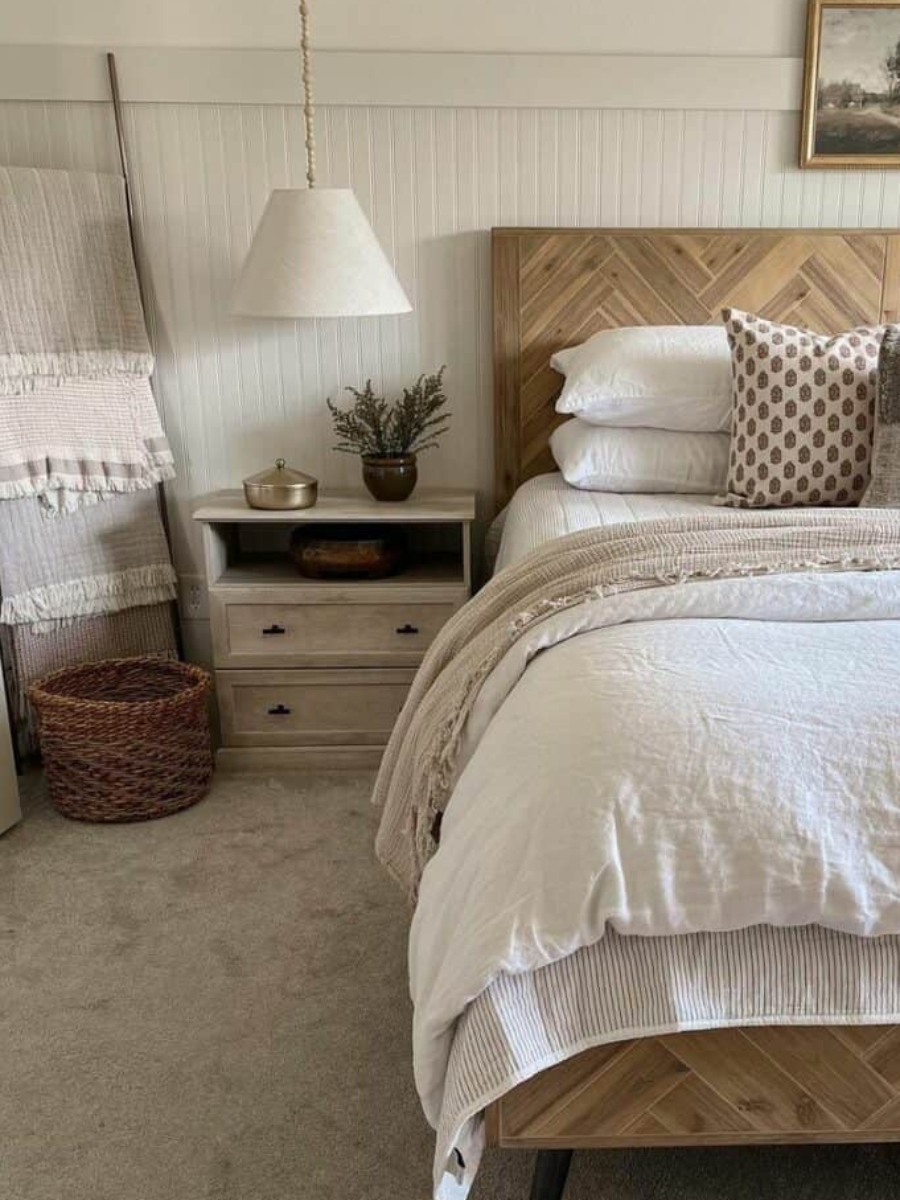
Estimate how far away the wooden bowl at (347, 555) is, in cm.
308.2
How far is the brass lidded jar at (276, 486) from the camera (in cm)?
306.4
